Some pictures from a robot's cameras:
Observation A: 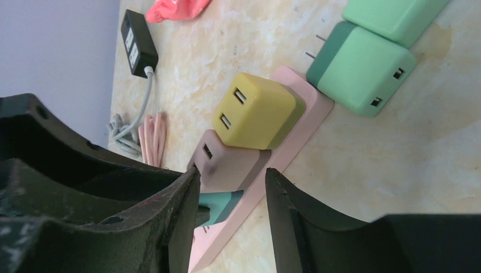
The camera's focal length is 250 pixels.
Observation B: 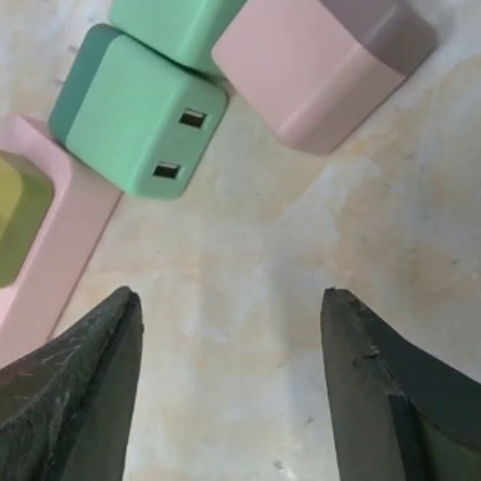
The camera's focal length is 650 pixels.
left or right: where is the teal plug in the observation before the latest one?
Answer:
Right
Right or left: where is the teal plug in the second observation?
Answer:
Left
